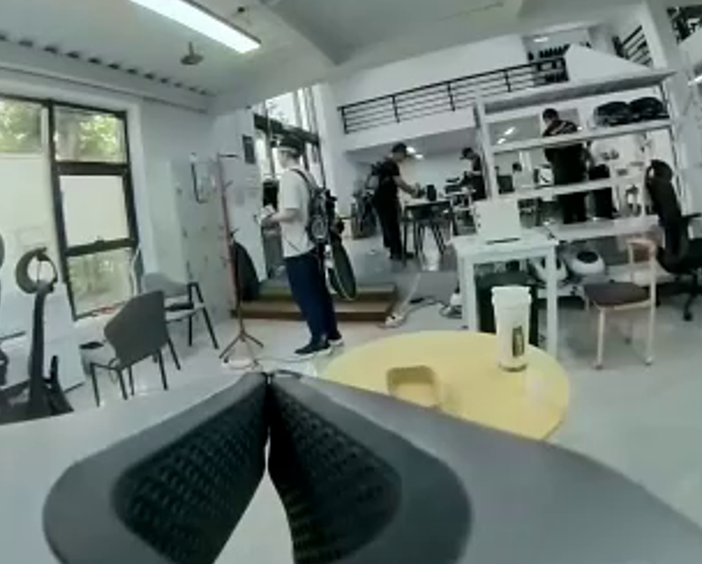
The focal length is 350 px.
Estimate the real-world distance between the spot at (324,54) and the spot at (72,149).
1) 1.5 m
2) 2.8 m
2) 2.8 m

Depth of the spot at (301,336) from the viewer?
1) 3.4 m
2) 2.0 m
1) 3.4 m

Find the depth of the spot at (324,54).
1) 1.8 m
2) 1.0 m
3) 3.1 m
3) 3.1 m

Need depth of the spot at (416,297) from the camera.
1) 1.2 m
2) 2.7 m
3) 4.1 m
4) 1.8 m
3) 4.1 m

Using depth, how far is the spot at (121,206) from the spot at (236,72)?
1) 3.2 m
2) 2.2 m
2) 2.2 m

